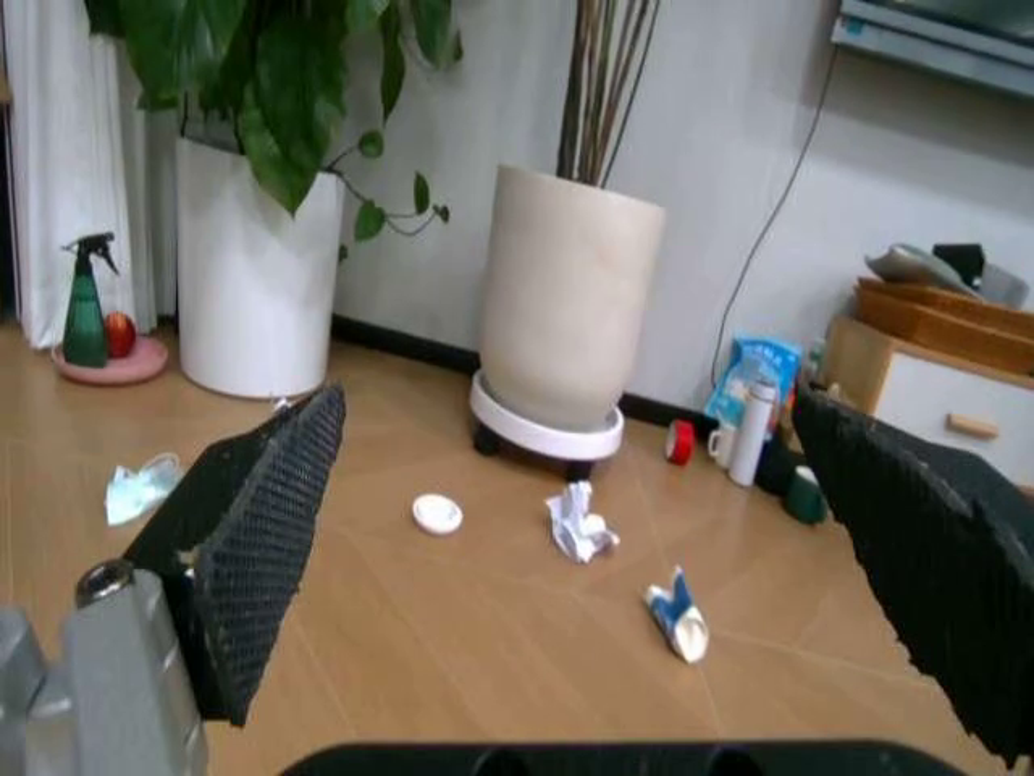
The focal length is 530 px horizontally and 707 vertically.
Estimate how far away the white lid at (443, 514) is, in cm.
99.2
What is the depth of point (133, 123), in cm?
120.8
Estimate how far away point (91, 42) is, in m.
1.115
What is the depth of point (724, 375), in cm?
157.6
